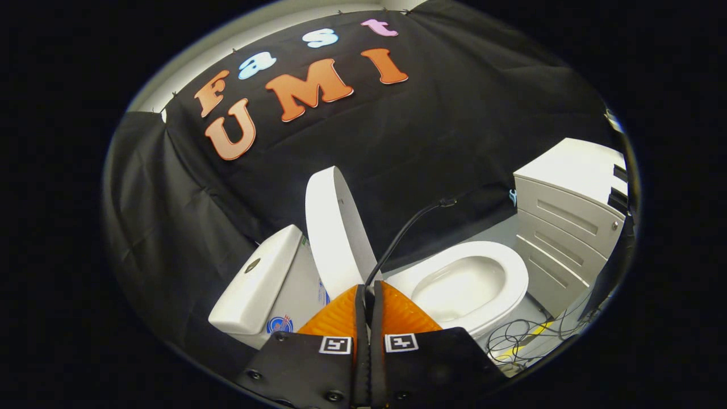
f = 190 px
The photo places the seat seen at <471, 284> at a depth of 43.8cm.
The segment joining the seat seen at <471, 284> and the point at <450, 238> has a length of 77.5cm.
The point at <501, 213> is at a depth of 108.3cm.
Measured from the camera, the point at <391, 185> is 96.9cm away.
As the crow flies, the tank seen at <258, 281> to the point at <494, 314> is 45.5cm.
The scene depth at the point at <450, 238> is 116.8cm.
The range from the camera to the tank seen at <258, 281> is 23.8cm.
